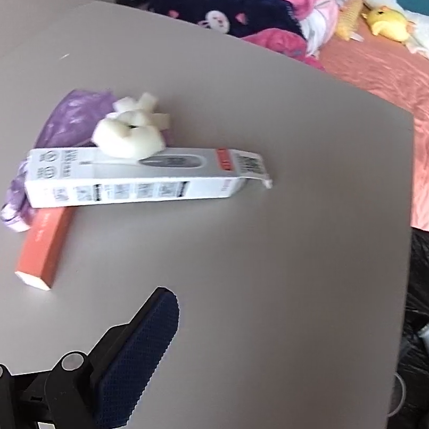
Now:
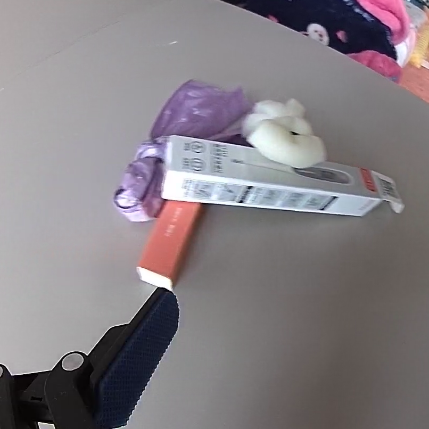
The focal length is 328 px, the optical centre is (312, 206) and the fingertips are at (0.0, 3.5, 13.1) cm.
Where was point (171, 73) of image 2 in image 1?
[61, 86]
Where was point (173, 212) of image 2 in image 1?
[42, 218]
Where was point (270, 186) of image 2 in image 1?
[116, 180]
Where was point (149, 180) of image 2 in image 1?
[25, 193]
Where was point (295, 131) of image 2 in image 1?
[133, 124]
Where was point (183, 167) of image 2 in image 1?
[38, 176]
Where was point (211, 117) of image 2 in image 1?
[83, 123]
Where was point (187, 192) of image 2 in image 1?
[48, 198]
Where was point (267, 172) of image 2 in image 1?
[114, 168]
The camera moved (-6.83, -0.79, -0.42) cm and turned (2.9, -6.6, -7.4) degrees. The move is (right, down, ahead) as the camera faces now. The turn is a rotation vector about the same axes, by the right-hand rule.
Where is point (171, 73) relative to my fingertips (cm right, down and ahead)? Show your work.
Same point in image 1: (61, 86)
Lens distortion: too large to triangulate
Depth ~ 26.5 cm
Right of the camera ~ -13.0 cm
Down from the camera ~ -12.3 cm
Offset = (right, down, depth) - fingertips = (-13.0, -12.3, 26.5) - (0.0, 3.5, 13.1) = (-13.0, -15.8, 13.4) cm
Between the fingers? no
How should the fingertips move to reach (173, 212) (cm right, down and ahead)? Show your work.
Same point in image 1: (42, 218)
Lens distortion: too large to triangulate
Depth ~ 17.1 cm
Right of the camera ~ -7.8 cm
Down from the camera ~ 0.3 cm
Offset = (right, down, depth) - fingertips = (-7.8, 0.3, 17.1) - (0.0, 3.5, 13.1) = (-7.8, -3.2, 4.0) cm
Between the fingers? no
